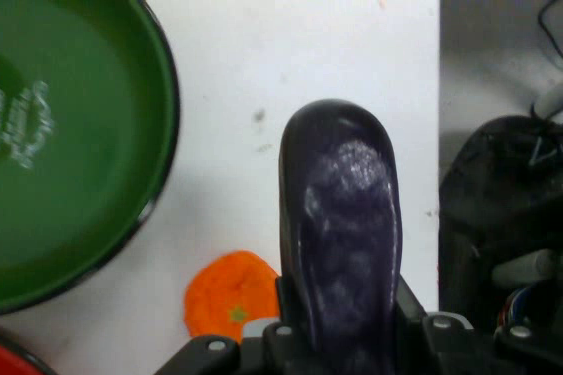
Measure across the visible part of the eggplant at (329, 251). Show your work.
Real size ≈ 3.5 cm
Endpoints: (281, 252), (401, 250)
Apparent size = √((401 − 281)² + (252 − 250)²) = 120 px
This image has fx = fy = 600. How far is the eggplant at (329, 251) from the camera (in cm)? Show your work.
Distance = focal length × real size / apparent size = 600 × 3.5 / 120 = 17.5 cm
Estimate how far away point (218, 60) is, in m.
0.37
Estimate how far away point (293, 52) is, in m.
0.37
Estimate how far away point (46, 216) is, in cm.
34.6
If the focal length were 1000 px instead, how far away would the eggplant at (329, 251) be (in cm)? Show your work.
Distance = focal length × real size / apparent size = 1000 × 3.5 / 120 = 29.2 cm
